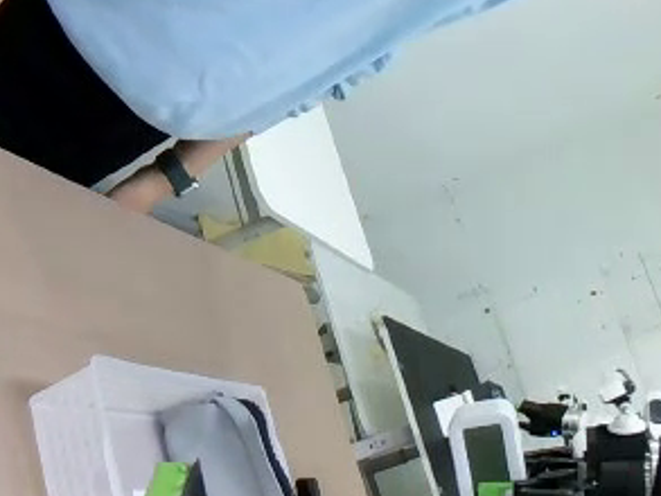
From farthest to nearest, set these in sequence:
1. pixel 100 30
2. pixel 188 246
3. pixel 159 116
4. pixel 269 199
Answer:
1. pixel 269 199
2. pixel 188 246
3. pixel 159 116
4. pixel 100 30

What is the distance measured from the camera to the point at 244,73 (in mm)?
754

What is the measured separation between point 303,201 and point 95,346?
0.744 m

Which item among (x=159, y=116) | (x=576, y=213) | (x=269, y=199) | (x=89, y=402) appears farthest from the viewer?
(x=576, y=213)

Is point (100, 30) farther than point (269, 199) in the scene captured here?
No

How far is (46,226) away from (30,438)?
201 mm

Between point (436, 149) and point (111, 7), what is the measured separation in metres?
2.659

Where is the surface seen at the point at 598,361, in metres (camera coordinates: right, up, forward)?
(1.041, -0.449, 3.047)

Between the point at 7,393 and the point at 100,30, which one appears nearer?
the point at 7,393

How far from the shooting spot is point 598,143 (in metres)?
3.298

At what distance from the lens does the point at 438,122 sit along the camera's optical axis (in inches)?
123.00

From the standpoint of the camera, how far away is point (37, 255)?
2.187 feet

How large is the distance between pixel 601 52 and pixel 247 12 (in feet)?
8.307

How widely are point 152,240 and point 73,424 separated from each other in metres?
0.324

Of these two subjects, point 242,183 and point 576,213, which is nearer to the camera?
point 242,183

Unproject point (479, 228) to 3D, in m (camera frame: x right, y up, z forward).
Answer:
(0.621, 0.079, 3.374)

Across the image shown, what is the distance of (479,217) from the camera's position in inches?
133.32

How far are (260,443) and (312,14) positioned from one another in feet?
1.286

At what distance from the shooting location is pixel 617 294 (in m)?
3.093

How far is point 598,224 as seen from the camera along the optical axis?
10.502ft

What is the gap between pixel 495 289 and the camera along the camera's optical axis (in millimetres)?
3274

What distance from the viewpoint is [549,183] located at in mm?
3323

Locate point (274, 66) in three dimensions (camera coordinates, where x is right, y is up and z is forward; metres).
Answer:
(-0.054, 0.171, 0.756)
